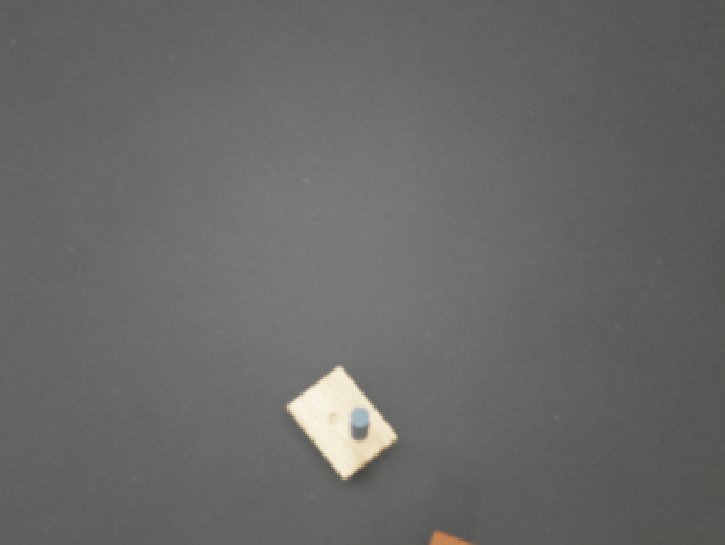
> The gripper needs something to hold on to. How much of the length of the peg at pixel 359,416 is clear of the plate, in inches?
1.7
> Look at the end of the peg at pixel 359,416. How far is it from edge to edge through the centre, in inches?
0.6
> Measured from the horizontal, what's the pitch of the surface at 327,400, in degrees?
0
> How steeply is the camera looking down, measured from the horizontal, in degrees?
69
